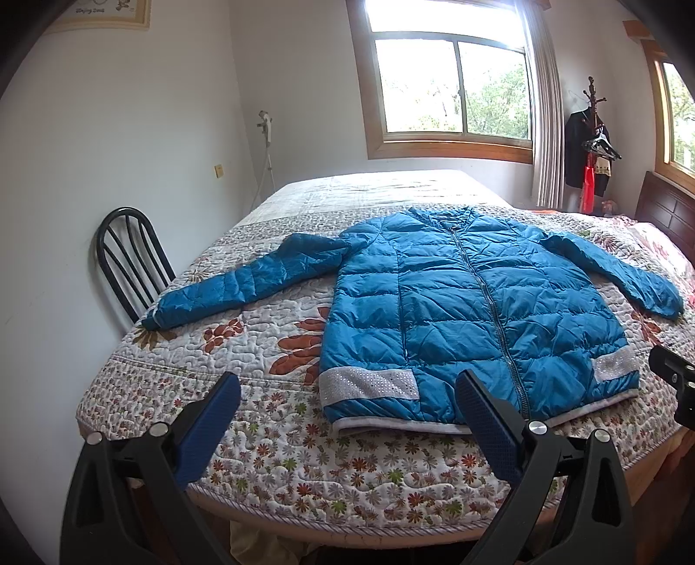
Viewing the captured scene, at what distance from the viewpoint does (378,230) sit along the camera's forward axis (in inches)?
22.50

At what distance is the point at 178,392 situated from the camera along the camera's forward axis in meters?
0.30

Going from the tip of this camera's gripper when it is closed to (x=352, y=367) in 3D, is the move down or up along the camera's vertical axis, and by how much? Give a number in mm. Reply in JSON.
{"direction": "down", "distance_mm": 38}

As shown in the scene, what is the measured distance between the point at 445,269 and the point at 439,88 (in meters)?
2.03

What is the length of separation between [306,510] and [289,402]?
0.12 m

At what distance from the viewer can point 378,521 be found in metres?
0.16

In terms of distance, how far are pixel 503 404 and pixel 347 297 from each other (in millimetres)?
309

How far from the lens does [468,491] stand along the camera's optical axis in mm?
164

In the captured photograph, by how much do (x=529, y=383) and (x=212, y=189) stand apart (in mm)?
1937

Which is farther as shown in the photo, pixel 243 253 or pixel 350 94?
pixel 350 94

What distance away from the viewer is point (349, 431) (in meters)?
0.23

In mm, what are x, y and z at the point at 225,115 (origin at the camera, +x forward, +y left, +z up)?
(1572, 941, 1404)

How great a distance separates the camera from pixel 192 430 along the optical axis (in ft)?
0.24

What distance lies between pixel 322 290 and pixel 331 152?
1.85 m

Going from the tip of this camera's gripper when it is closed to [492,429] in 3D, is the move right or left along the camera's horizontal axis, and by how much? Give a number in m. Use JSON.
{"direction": "right", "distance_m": 0.055}

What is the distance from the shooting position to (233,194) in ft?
5.92

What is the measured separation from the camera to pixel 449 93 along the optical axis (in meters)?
1.54

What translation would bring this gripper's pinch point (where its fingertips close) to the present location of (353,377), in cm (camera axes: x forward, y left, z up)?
(12.7, -0.7, -4.5)

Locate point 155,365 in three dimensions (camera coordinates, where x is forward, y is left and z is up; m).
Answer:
(0.347, 0.314, -0.113)

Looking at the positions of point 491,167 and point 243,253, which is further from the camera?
point 491,167

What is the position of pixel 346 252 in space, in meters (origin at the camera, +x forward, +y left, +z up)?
(0.493, 0.001, 0.082)

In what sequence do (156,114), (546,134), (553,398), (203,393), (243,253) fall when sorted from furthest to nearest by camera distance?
1. (546,134)
2. (156,114)
3. (243,253)
4. (203,393)
5. (553,398)

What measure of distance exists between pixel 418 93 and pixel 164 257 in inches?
82.02

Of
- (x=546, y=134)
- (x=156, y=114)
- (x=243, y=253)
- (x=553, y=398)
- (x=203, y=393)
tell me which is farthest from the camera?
(x=546, y=134)

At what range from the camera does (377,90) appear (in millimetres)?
1597

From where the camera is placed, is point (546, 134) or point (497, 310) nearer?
point (497, 310)

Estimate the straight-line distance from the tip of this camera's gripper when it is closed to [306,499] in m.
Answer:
0.15
